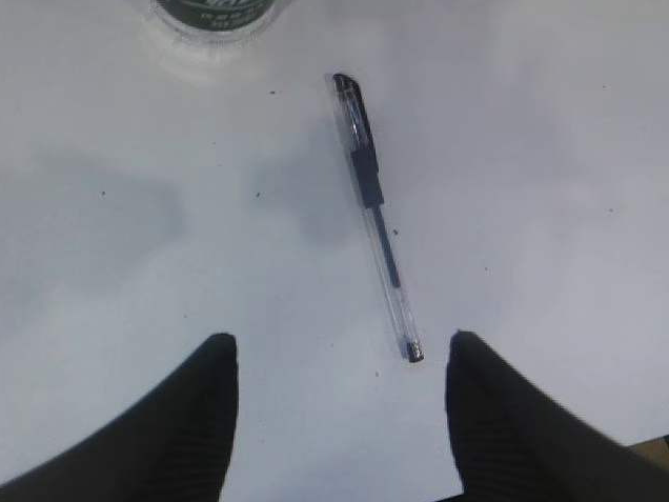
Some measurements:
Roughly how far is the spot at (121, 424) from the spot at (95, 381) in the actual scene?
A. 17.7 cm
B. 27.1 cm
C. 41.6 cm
A. 17.7 cm
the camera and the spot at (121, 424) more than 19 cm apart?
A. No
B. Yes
A. No
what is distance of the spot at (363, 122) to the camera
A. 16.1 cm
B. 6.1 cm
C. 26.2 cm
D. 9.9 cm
C. 26.2 cm
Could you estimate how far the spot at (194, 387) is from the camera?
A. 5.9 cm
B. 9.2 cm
B. 9.2 cm
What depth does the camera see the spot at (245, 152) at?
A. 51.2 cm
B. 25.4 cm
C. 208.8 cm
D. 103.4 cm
B. 25.4 cm
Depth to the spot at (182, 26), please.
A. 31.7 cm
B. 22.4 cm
B. 22.4 cm
